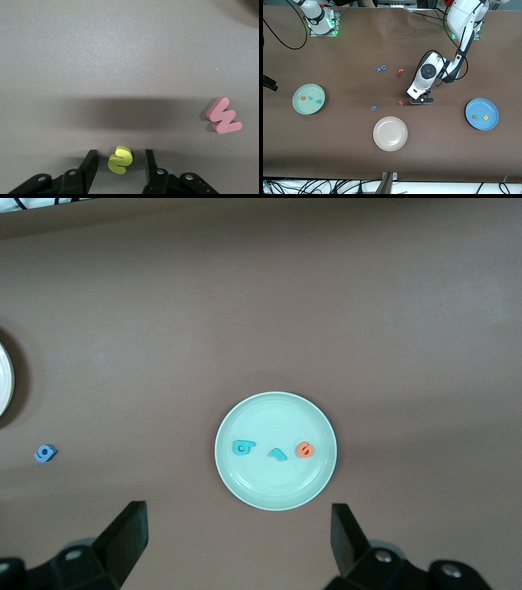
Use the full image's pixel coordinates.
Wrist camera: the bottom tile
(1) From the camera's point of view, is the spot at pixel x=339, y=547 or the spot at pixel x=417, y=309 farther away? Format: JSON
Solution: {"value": "spot at pixel x=417, y=309"}
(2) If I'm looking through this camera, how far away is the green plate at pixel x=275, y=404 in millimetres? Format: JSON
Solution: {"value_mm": 529}
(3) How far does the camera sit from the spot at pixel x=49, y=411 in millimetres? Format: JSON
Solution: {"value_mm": 547}
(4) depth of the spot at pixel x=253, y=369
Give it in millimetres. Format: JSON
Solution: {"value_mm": 531}
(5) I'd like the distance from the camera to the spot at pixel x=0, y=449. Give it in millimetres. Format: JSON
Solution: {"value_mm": 556}
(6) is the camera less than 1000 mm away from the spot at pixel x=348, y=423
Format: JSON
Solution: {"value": true}
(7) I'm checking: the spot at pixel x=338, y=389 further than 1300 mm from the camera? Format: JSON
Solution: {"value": false}
